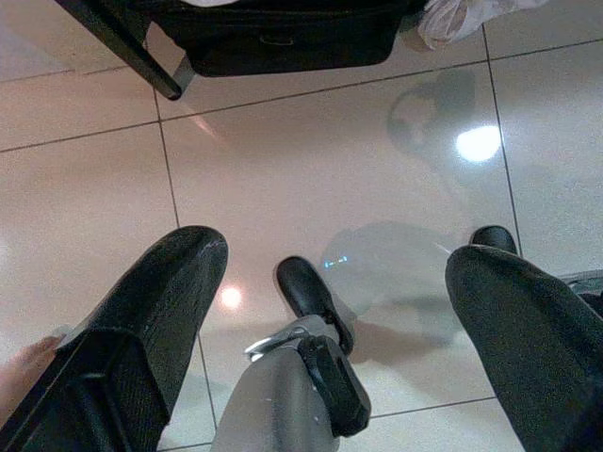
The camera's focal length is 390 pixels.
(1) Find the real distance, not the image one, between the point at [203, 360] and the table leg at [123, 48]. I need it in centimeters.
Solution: 50.6 centimeters
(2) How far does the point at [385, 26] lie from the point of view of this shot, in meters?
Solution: 0.579 meters
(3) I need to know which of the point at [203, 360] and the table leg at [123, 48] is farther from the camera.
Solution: the point at [203, 360]
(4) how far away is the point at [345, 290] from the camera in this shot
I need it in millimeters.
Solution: 666 millimeters
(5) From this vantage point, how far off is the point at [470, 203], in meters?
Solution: 0.649 meters
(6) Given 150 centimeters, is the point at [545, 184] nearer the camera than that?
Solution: yes
